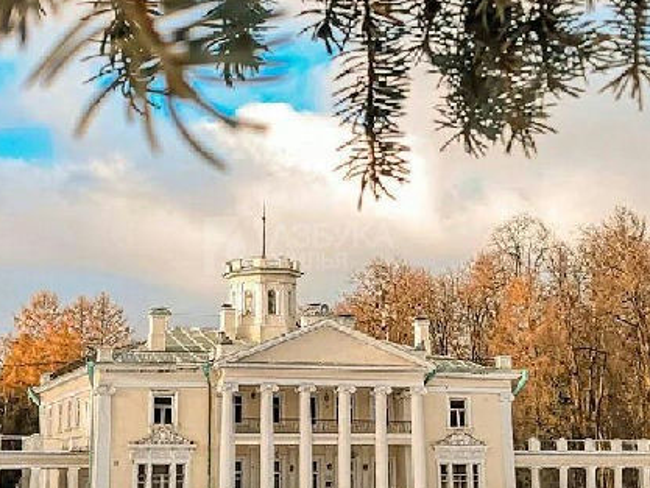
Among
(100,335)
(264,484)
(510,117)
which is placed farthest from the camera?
(100,335)

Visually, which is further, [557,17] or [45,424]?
[45,424]

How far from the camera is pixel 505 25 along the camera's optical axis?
1.64 m

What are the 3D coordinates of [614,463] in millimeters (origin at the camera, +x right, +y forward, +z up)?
(16073, 63253, -12213)

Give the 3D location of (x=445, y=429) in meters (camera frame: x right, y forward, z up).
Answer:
(6.35, 60.26, -9.85)

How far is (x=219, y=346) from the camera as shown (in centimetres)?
5826

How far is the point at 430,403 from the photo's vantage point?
6025cm

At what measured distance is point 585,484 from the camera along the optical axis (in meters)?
69.3

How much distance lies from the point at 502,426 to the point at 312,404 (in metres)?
10.5

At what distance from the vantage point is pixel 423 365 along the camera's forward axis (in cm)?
5814

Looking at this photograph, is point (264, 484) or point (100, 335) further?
point (100, 335)

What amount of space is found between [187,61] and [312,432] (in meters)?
58.5

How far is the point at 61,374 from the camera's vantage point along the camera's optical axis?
2434 inches

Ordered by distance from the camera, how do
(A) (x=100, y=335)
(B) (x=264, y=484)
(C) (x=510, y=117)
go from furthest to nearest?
(A) (x=100, y=335)
(B) (x=264, y=484)
(C) (x=510, y=117)

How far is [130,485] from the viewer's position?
54994mm

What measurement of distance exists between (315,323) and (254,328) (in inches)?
249

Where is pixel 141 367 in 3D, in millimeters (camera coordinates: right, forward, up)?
(-9078, 55642, -6078)

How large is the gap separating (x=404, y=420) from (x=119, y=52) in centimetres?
6043

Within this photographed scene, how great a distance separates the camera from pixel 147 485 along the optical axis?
55.4 metres

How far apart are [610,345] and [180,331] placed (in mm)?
25160

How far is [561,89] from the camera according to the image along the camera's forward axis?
1.63m

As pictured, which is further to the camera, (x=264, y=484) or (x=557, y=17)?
(x=264, y=484)

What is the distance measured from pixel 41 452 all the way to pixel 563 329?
29.8m
